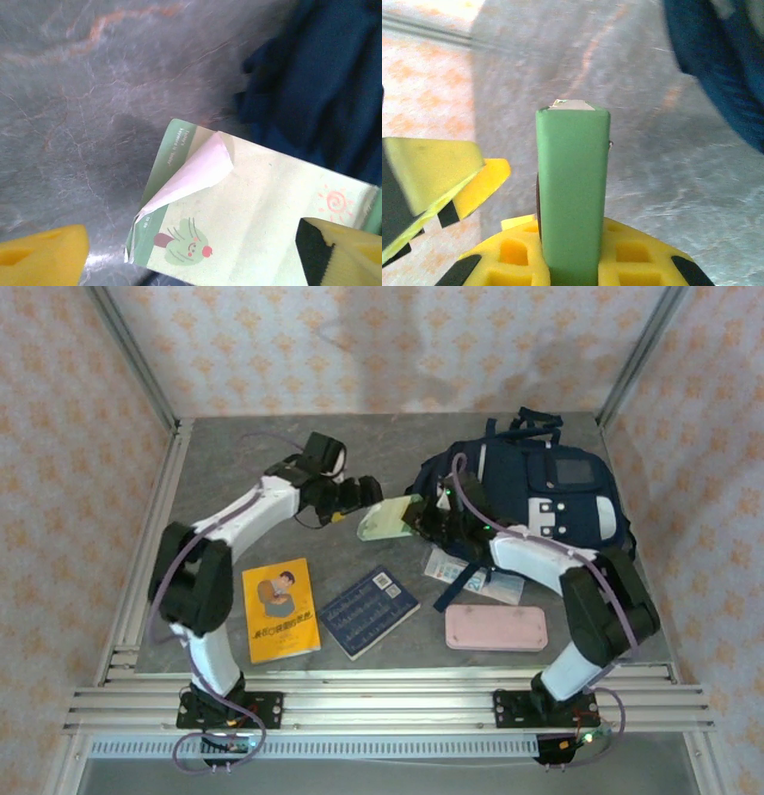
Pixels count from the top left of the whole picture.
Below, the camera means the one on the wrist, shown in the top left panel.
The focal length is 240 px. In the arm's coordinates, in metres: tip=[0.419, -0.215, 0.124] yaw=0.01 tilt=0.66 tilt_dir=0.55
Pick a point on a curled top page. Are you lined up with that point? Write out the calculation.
Curled top page: pixel (197, 173)
Going straight down, the gripper lands at: (151, 201)
Offset right in the picture ≈ 0.021 m
Offset up in the picture ≈ 0.015 m
Picture right, in the arm's axes = (cos(yaw), sin(yaw)) = (cos(0.01), sin(0.01)) = (1.000, 0.010)
Picture up, in the arm's axes = (-sin(yaw), cos(yaw)) = (-0.010, 1.000)
Move = offset right × picture right + offset up × picture up = 0.021 × (1.000, 0.010) + 0.015 × (-0.010, 1.000) = (0.021, 0.015) m
Goal = tip + move = (0.419, -0.215) + (0.021, 0.015) = (0.440, -0.200) m
Length of the move = √(0.021² + 0.015²) = 0.026 m
Lined up (within 0.02 m)? 0.026 ≥ 0.02, so no
